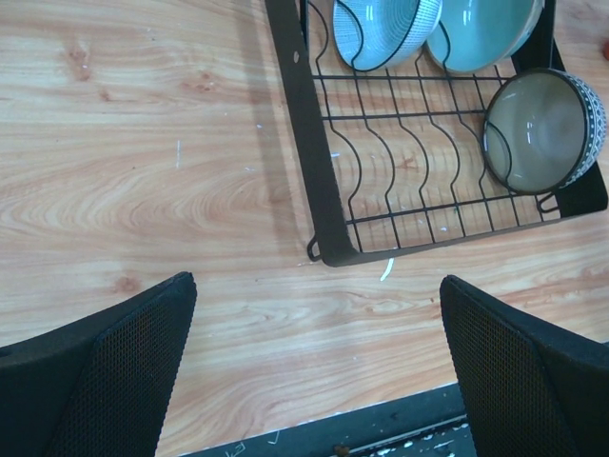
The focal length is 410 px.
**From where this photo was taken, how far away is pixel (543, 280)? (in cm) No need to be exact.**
I'd say 42 cm.

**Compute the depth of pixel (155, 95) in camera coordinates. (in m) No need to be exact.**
0.32 m from the camera.

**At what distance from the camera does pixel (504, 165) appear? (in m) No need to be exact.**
Its depth is about 0.41 m.

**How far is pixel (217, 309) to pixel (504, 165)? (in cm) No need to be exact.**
Somewhere around 31 cm.

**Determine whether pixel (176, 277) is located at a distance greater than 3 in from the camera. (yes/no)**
yes

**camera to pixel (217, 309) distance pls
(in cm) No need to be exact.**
Close to 30 cm.

